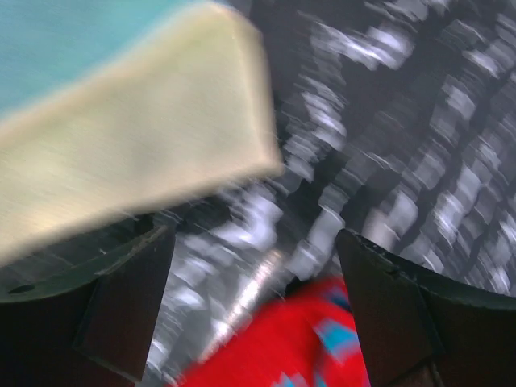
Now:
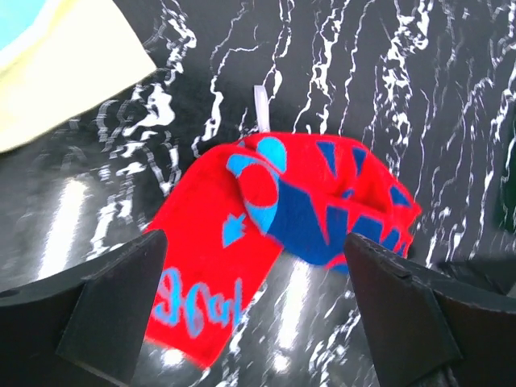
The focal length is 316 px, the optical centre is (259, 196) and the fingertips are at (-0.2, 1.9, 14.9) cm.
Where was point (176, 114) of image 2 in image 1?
[278, 238]
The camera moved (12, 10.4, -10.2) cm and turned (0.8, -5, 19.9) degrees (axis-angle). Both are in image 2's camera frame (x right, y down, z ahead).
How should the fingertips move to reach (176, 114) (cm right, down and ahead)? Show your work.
In image 1: (278, 238)
Lens distortion: small
Without the rotation = (278, 238) rotated by (-0.8, 5, -19.9) degrees = (320, 229)
Disparity in x = 320 - 176 = 144 px
Pixels from centre = 320 - 259 = 61 px
Depth = (focal length * move right - pixels from centre * move ahead) / disparity = (316 * 12 - 61 * (-10.2)) / 144 = (3792 - (-622.2)) / 144 = 4414.2 / 144 = 30.7 cm
Right of the camera = (x - centre x) * depth / focal length = (176 - 259) * 30.7 / 316 = -8.1 cm
Down from the camera = (y - centre y) * depth / focal length = (114 - 196) * 30.7 / 316 = -8.0 cm
From the fingertips = (right, down, depth) - fingertips = (-8.1, -8.0, 30.7) - (-0.2, 1.9, 14.9) = (-7.9, -9.9, 15.8) cm
Between the fingers? no
